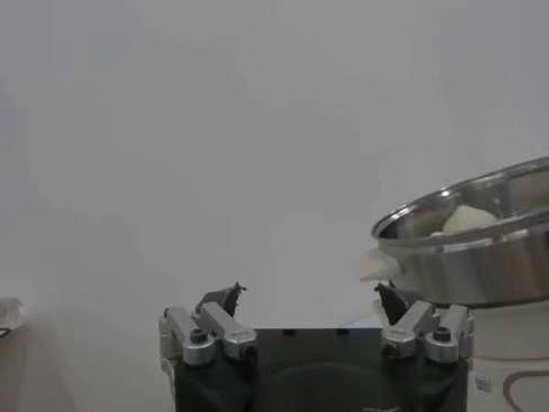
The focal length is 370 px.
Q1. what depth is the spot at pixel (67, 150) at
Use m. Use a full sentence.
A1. The camera sees the spot at pixel (67, 150) at a depth of 0.663 m.

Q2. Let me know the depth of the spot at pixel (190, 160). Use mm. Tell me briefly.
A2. The depth of the spot at pixel (190, 160) is 689 mm.

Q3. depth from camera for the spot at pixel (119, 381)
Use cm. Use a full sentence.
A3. From where the picture was taken, the spot at pixel (119, 381) is about 69.4 cm away.

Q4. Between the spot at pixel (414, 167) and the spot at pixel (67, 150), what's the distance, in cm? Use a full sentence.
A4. The distance of the spot at pixel (414, 167) from the spot at pixel (67, 150) is about 65.3 cm.

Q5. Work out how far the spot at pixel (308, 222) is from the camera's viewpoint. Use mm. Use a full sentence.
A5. In this image, the depth of the spot at pixel (308, 222) is roughly 723 mm.

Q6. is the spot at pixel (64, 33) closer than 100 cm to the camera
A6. yes

